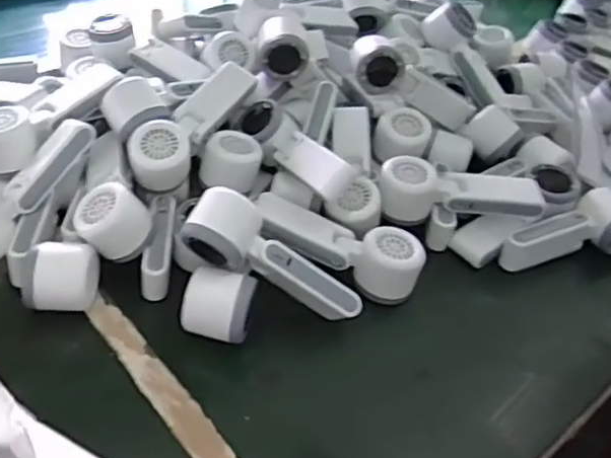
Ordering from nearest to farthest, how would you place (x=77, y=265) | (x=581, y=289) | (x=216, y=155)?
(x=77, y=265) < (x=216, y=155) < (x=581, y=289)

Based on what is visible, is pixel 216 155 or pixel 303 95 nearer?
pixel 216 155

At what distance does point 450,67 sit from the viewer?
2.809ft

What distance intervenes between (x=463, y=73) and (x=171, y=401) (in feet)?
1.863

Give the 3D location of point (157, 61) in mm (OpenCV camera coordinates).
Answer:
(-170, -194, 726)

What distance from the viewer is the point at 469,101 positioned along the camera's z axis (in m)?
0.846

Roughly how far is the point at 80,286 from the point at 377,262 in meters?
0.271

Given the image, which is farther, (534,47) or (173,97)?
(534,47)

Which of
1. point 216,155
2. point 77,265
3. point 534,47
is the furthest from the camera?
point 534,47

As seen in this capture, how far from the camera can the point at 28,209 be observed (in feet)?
1.921

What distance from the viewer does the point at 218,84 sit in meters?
0.662

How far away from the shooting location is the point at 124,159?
2.046 feet

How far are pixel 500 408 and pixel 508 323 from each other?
0.326 ft

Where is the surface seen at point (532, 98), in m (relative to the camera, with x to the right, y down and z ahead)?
(0.315, -0.184, 0.931)

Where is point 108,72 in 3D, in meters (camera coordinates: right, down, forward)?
(-0.212, -0.168, 0.672)

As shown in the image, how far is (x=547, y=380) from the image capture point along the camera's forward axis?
24.30 inches

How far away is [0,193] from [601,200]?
61.7cm

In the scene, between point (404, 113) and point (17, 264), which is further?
point (404, 113)

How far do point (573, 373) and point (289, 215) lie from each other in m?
0.291

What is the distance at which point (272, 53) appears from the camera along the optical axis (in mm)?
715

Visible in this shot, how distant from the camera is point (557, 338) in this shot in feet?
2.143

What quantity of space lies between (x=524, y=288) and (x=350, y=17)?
415 mm

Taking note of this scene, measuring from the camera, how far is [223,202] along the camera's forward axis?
560 mm
